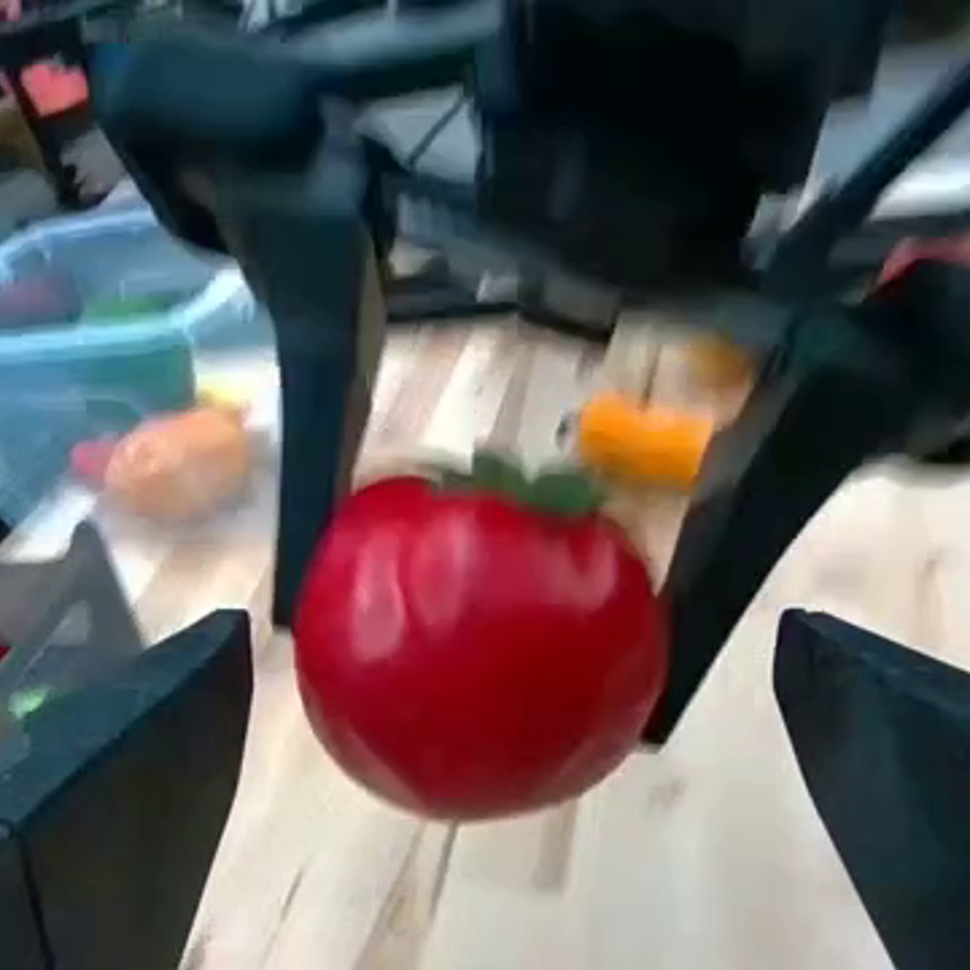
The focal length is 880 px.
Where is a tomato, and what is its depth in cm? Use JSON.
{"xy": [480, 656], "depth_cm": 13.0}
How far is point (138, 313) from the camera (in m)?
0.562
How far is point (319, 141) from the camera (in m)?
0.154
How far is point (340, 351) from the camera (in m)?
0.155
